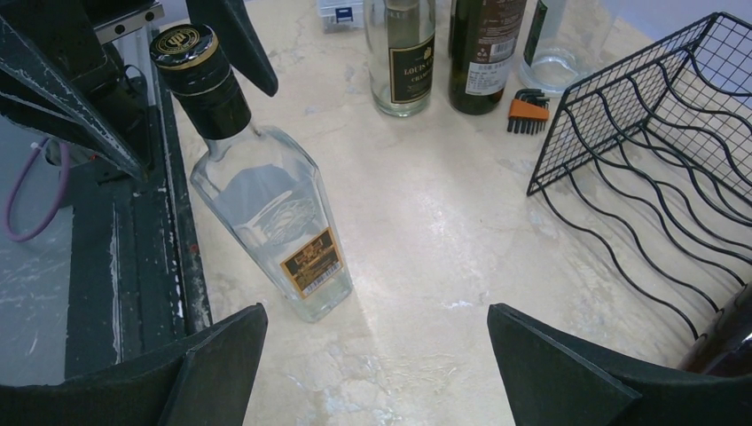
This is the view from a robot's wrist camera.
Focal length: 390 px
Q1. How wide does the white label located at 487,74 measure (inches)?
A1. That'd be about 2in.

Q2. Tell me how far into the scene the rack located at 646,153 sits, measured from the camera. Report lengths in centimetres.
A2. Estimated at 46cm.

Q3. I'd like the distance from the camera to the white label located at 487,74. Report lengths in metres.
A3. I'd say 0.46m.

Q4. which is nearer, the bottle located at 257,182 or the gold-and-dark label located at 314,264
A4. The bottle is closer to the camera.

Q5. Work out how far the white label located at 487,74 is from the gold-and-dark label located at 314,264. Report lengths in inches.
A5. My estimate is 12in.

